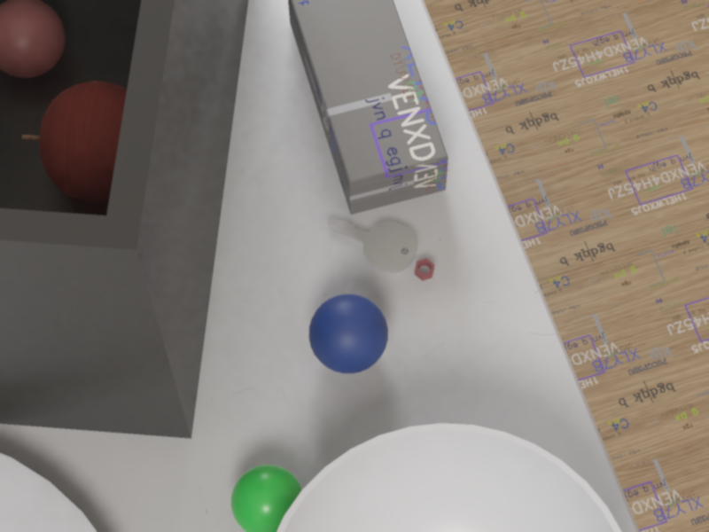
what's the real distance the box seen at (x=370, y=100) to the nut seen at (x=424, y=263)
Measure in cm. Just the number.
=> 8.9
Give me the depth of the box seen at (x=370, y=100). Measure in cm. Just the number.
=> 91.3
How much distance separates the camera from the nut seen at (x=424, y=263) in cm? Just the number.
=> 91.2
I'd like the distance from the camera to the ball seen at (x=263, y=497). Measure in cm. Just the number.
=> 82.7
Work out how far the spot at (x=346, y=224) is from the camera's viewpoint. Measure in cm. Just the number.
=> 92.2
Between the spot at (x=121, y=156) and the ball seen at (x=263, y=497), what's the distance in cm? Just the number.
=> 20.8
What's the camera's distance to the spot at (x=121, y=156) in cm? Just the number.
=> 69.4
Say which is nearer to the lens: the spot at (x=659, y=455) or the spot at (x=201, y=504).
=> spot at (x=201, y=504)
